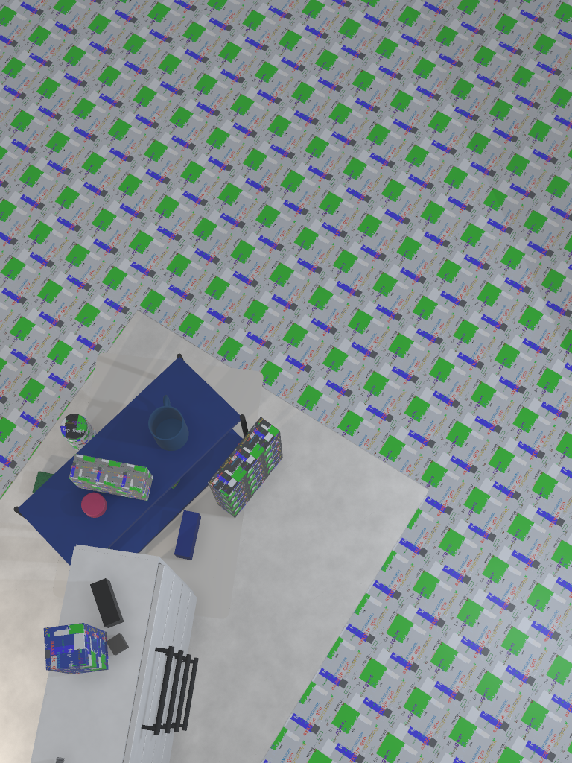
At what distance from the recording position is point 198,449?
8.159ft

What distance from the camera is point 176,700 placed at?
2523 mm

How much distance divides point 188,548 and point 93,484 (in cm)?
36.7

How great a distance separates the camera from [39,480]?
2.74 m

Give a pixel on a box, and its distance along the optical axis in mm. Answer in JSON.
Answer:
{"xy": [247, 467], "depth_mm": 2478}

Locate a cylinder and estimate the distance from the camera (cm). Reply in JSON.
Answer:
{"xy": [94, 504], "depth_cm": 242.7}

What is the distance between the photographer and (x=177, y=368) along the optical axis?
2.54 m

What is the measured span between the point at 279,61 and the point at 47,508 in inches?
86.44

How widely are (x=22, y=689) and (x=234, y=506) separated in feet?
2.20

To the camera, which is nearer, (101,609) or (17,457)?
(101,609)

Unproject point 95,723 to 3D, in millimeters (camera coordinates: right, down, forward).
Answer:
(-344, 619, 1977)

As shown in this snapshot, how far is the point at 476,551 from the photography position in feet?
11.42

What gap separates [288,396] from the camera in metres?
3.64

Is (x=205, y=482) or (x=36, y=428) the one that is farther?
(x=36, y=428)

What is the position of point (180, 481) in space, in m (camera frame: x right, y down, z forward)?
(-0.264, 0.251, 2.739)

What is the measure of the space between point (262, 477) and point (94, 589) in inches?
30.21

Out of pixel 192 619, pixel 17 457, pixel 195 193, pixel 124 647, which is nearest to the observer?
pixel 124 647

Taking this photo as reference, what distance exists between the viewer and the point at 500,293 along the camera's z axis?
373.2 cm

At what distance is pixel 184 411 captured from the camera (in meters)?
2.51
